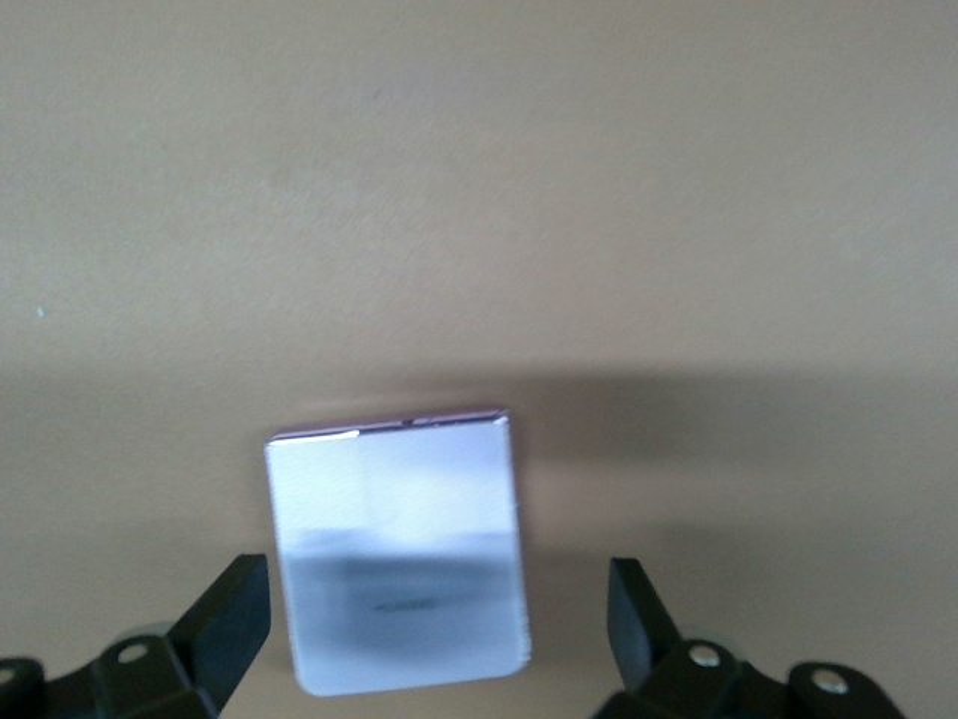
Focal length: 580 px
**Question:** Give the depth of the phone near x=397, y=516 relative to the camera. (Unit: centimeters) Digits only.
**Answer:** 17.1

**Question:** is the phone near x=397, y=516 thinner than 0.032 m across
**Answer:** no

